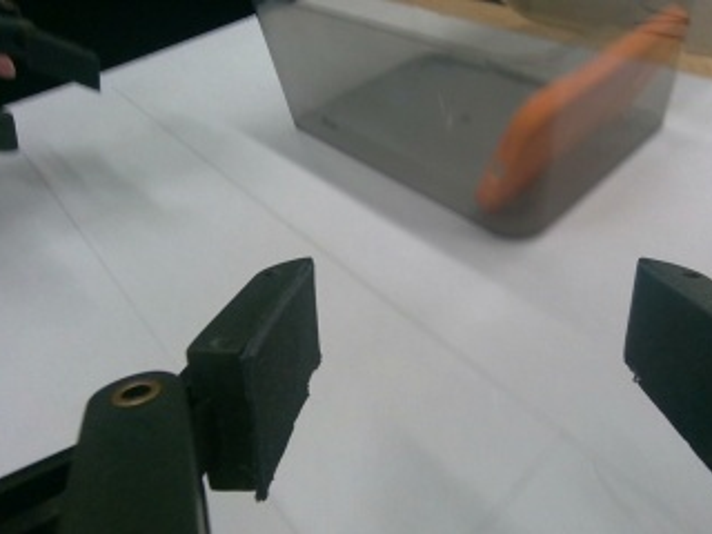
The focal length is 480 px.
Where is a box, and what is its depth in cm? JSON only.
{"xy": [492, 101], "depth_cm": 20.1}
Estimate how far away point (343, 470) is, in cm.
18.4
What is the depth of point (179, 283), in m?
0.265
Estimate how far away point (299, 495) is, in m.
0.179
